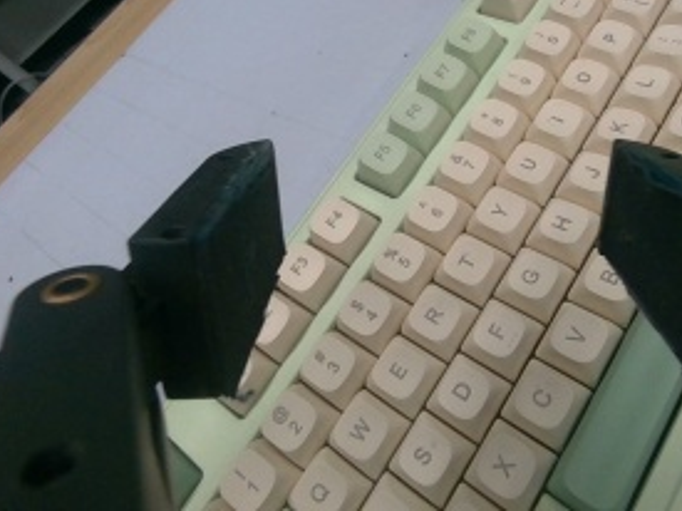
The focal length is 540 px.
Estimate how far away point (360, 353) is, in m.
0.16
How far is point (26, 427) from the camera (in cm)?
5.2
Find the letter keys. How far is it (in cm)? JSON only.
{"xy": [484, 288], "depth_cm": 15.9}
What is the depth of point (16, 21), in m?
1.32
